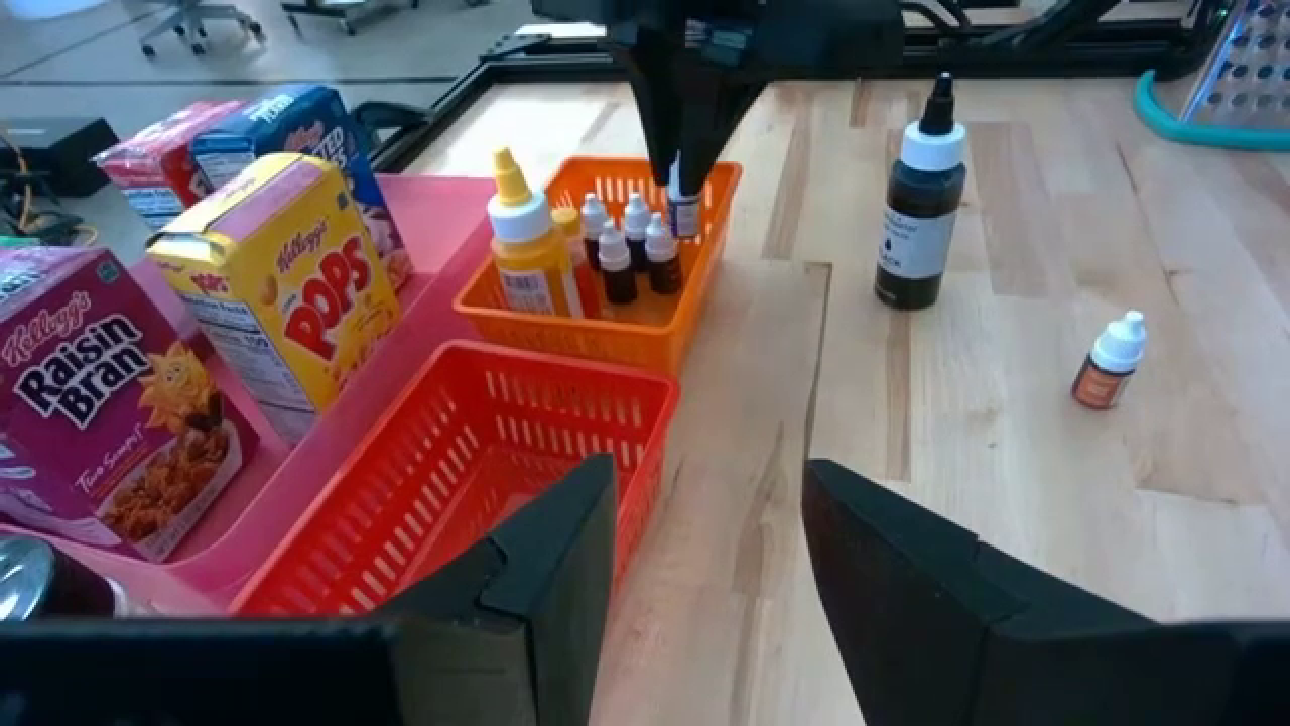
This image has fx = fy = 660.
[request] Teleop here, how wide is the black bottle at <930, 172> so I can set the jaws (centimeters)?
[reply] approx. 3.3 cm
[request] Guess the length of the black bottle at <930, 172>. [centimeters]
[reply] approx. 11.7 cm
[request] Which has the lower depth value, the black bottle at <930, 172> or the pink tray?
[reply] the pink tray
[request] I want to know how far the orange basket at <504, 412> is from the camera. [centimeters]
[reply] approx. 30.1 cm
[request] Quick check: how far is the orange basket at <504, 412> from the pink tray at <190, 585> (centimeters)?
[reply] approx. 13.3 cm
